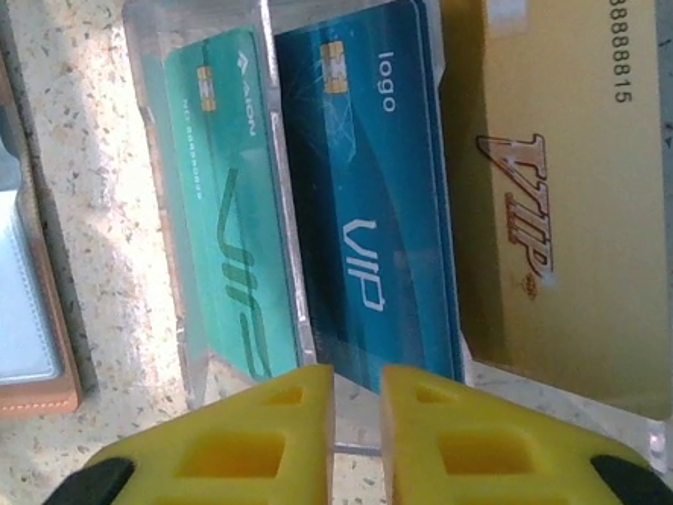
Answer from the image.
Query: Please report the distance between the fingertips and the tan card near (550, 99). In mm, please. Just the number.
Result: 61
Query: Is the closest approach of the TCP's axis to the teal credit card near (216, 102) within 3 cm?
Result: No
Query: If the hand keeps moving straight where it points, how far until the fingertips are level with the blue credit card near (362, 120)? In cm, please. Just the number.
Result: 4.7
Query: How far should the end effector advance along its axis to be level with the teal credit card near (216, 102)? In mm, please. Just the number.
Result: 66
